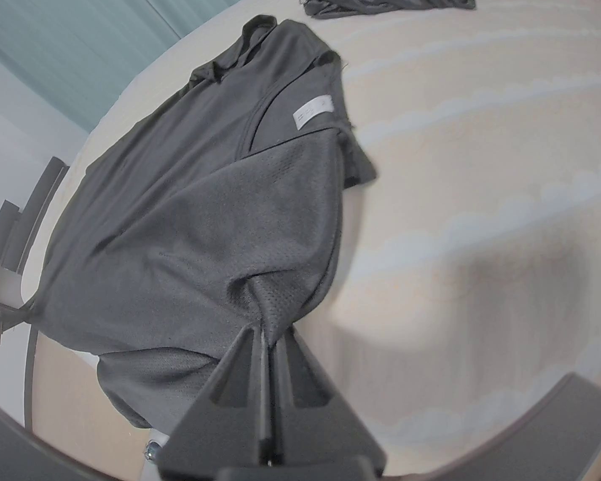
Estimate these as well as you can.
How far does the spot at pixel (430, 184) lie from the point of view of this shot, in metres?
Approximately 0.104 metres.

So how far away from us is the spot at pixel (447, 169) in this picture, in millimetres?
Around 102 millimetres.

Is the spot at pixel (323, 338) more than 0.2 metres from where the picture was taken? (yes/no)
no

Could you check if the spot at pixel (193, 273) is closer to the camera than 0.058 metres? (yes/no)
no

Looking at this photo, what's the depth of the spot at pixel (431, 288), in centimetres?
I'd estimate 9.0 centimetres.

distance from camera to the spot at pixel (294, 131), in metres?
It's 0.141 metres away.

